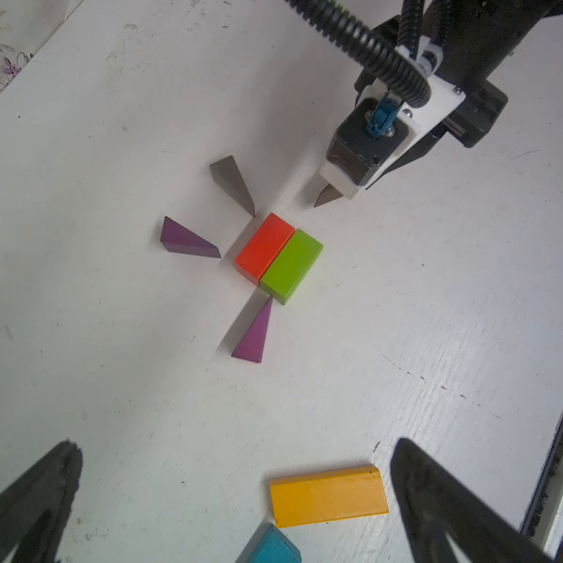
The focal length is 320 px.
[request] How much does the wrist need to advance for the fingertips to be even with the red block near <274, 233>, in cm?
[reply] 22.5 centimeters
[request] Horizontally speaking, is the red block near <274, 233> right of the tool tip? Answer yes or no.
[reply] Yes
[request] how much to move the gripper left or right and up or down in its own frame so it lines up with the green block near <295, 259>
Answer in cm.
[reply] 5.5 centimeters right; 3.0 centimeters down
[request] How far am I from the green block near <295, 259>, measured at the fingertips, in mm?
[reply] 215 millimeters
